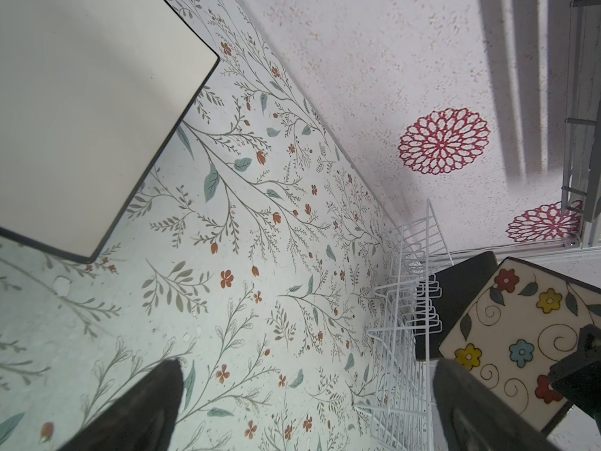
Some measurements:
[request] Please verify whether the lens is less than 7.2 in from the flowered plate seen at (532, 336). Yes or no?
[reply] no
[request] What's the camera depth reading for the spot at (377, 177)?
[reply] I'd say 26.5 in.
[request] Which is the more distant of the spot at (280, 135) and the spot at (203, 372)?
[reply] Farther: the spot at (280, 135)
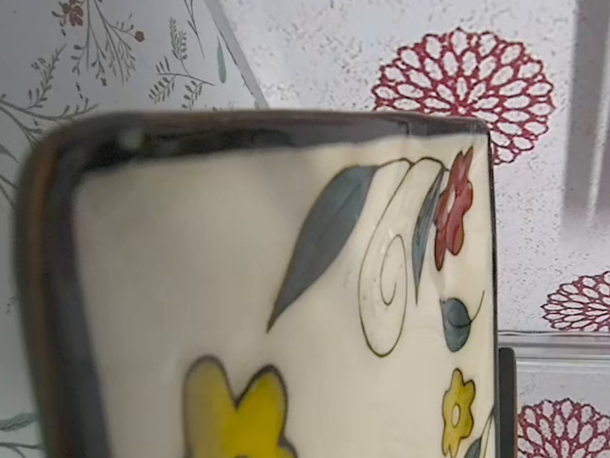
[request] Please verify whether the lens is less than 2.3 in from the flowered plate seen at (322, 407). Yes or no?
[reply] no
[request] What's the camera depth reading for the spot at (48, 50)?
[reply] I'd say 12.4 in.
[request] Which is the more distant of the spot at (286, 296) and the spot at (585, 315)?
[reply] Farther: the spot at (585, 315)
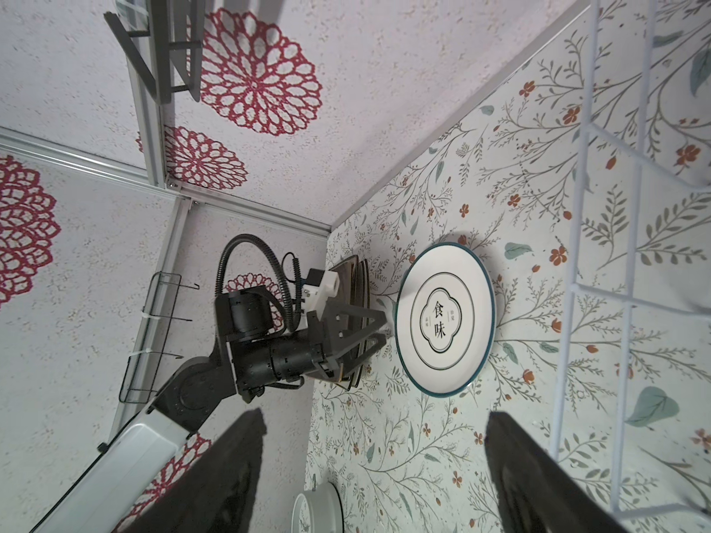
[request] Please verify whether the lens is less than 30 in from the round plate seen at (444, 318). Yes or no?
[reply] yes
[request] What's the camera depth reading for the spot at (707, 346)?
[reply] I'd say 6.9 in.
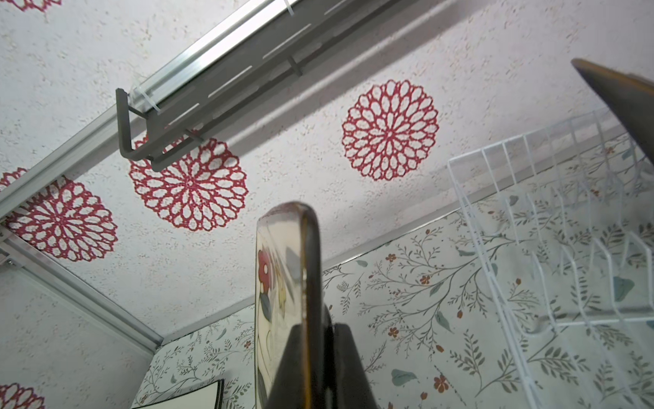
[request] Please verify whether the lens is less than 4 in from the spot at (331, 371). Yes or no?
[reply] yes
[request] What's the camera depth reading for the spot at (616, 208)?
[reply] I'd say 13.7 in.
